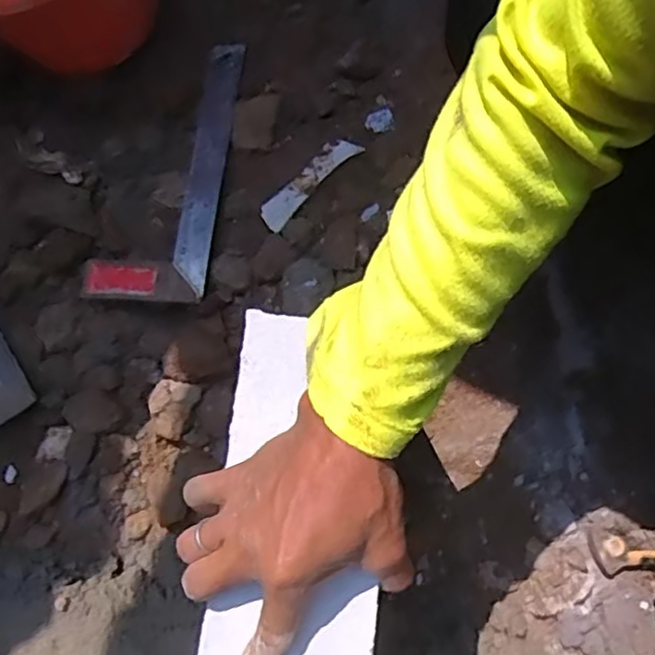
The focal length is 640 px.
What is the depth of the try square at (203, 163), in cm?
66.8
